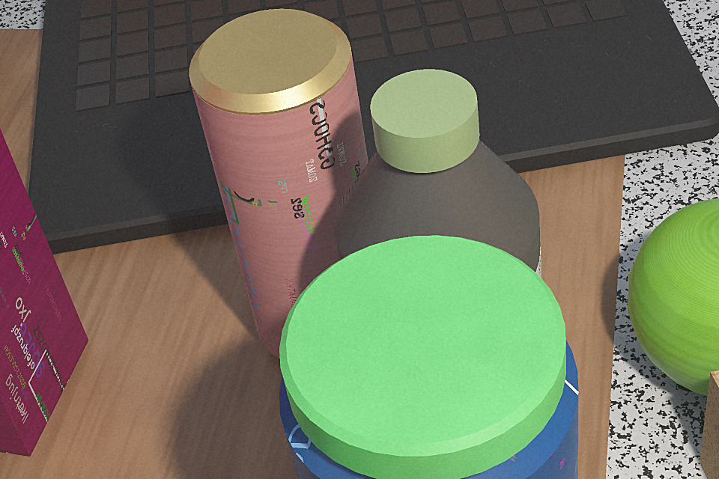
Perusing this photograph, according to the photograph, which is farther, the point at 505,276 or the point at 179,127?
the point at 179,127

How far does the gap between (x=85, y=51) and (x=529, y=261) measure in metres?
0.329

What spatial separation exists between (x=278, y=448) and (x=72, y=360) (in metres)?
0.095

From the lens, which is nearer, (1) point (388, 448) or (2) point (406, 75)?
(1) point (388, 448)

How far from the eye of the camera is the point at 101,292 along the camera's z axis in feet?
1.738

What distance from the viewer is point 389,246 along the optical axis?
1.092 ft

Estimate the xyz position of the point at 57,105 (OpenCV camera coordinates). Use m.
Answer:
(-0.143, -0.063, 0.603)

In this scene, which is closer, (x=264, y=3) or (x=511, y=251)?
(x=511, y=251)

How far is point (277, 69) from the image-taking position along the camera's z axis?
1.315ft

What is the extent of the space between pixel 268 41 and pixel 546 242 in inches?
6.47

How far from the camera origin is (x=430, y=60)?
0.594 m

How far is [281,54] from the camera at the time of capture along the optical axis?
1.333 ft

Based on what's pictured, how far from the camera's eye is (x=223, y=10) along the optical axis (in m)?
0.643

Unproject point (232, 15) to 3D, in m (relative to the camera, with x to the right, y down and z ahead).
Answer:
(-0.064, -0.113, 0.639)

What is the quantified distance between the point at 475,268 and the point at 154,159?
275mm

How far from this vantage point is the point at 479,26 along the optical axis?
60.6 centimetres

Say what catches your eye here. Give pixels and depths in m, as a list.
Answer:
- can (280, 148): 0.404 m

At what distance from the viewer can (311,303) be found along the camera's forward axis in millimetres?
322
